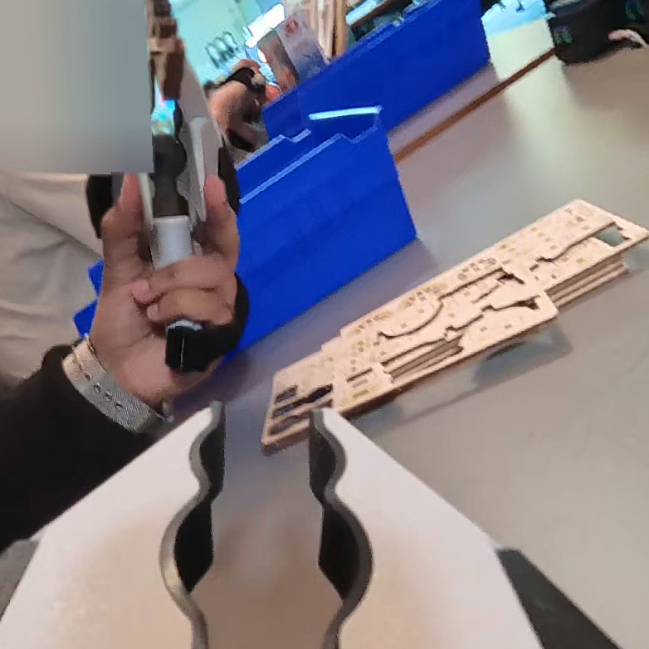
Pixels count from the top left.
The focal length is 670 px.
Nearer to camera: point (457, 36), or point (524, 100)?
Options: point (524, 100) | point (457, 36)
point (524, 100)
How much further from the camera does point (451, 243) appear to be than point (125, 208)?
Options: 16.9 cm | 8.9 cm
16.9 cm
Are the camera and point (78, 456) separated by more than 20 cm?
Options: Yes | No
Yes
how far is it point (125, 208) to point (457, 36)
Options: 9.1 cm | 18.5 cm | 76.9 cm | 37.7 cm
76.9 cm
